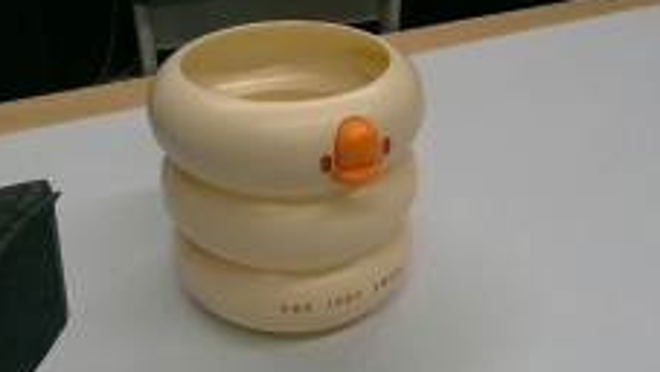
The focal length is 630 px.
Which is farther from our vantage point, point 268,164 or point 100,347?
point 100,347

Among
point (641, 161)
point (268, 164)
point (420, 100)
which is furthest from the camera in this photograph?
point (641, 161)

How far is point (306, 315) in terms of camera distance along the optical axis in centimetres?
23.5

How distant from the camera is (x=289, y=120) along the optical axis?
19.8cm

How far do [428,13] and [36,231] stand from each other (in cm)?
233.9

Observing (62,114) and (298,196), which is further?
(62,114)

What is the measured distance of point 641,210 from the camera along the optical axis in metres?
0.32

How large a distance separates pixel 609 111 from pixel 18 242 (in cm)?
41.0

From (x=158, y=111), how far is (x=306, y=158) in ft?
0.19

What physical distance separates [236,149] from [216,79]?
0.225ft

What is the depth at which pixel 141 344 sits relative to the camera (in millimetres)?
244

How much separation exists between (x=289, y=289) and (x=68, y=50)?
60.39 inches

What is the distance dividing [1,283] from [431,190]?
282mm

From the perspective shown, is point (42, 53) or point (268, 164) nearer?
point (268, 164)

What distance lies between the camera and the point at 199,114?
0.20m

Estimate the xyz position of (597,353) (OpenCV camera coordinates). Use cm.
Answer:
(10.2, 6.4, 24.4)

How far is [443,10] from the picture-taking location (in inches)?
92.63

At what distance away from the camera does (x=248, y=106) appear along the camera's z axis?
20.1 centimetres

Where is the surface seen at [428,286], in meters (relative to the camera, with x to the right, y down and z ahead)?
(0.042, 0.043, 0.274)

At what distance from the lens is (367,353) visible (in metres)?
0.24

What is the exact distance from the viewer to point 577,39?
20.80 inches

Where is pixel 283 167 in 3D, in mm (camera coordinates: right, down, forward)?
(-15, -6, 201)

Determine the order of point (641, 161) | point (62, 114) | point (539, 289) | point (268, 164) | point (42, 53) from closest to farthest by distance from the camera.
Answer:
point (268, 164)
point (539, 289)
point (641, 161)
point (62, 114)
point (42, 53)
